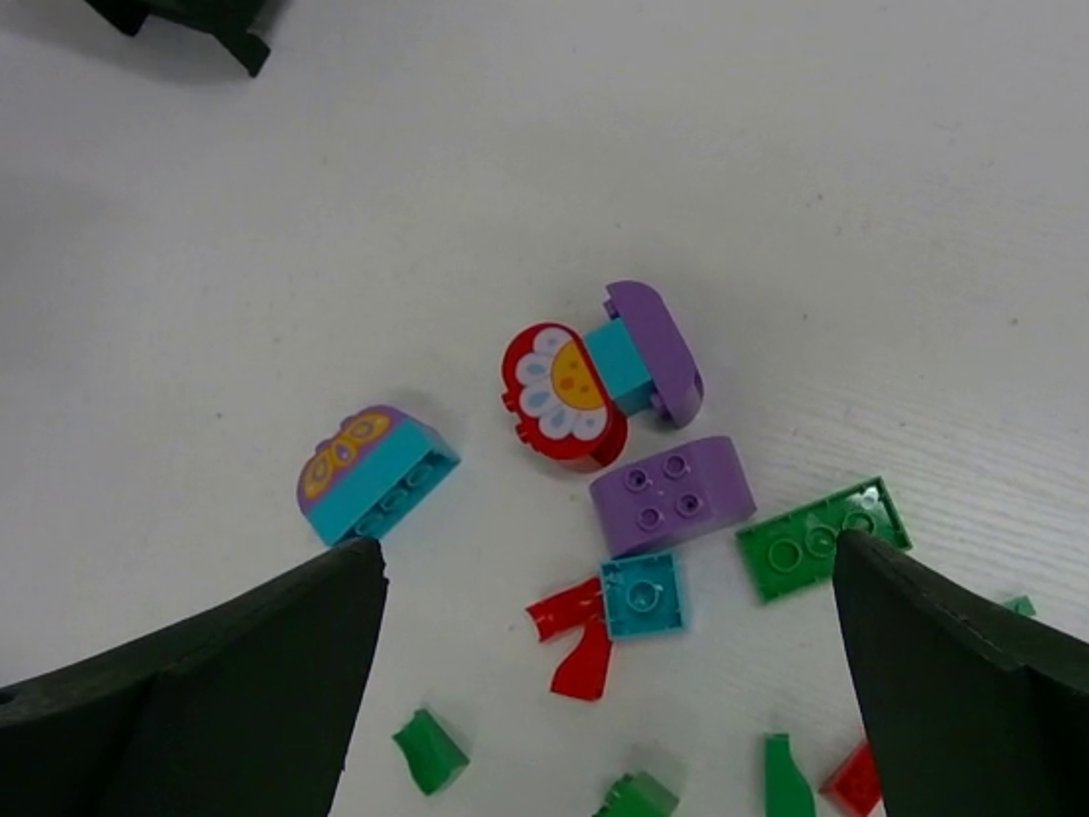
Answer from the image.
Suppose an object were set at the exact midpoint of the green brick at (792, 547) and the small teal brick at (620, 366). Would it show up right of the green brick at (792, 547) in the image?

no

If the small teal brick at (620, 366) should be pushed away from the green brick at (792, 547), do the fingers go on its right or left side in the camera image?

right

